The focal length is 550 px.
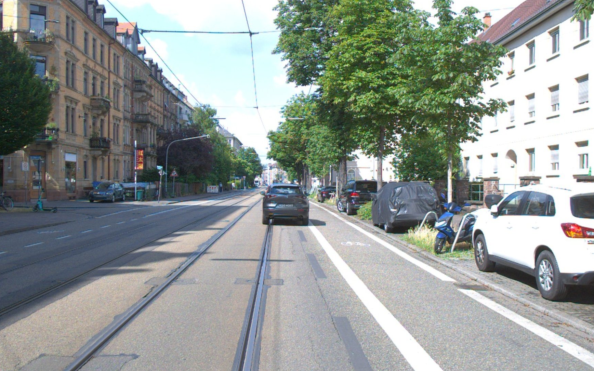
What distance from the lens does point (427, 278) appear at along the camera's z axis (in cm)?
967

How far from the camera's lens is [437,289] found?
8665mm

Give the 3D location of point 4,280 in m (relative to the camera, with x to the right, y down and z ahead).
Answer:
(-4.75, 1.47, 8.91)

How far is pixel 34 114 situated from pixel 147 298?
24.2 metres

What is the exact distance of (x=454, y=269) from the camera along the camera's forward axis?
10976mm

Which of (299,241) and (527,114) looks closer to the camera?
(299,241)

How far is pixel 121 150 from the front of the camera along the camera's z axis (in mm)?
60549

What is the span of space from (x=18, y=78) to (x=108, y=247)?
60.4 feet

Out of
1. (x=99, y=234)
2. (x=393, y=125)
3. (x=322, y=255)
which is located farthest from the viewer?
(x=393, y=125)

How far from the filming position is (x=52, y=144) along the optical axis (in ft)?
138

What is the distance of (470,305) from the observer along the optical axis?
299 inches

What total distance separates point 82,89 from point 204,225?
1359 inches

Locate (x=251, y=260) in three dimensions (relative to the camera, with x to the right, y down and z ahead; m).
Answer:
(-0.91, 1.43, 11.12)

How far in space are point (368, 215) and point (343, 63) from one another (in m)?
6.74

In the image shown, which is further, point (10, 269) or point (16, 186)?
point (16, 186)

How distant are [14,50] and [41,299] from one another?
82.1ft

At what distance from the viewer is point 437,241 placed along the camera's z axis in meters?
13.8

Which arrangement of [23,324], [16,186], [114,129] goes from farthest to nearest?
1. [114,129]
2. [16,186]
3. [23,324]

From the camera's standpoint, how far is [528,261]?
881cm

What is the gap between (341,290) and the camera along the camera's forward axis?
26.7 feet

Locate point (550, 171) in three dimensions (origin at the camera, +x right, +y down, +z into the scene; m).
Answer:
(13.77, -0.74, 30.20)

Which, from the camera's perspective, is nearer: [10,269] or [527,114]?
[10,269]

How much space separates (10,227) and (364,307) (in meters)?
15.7
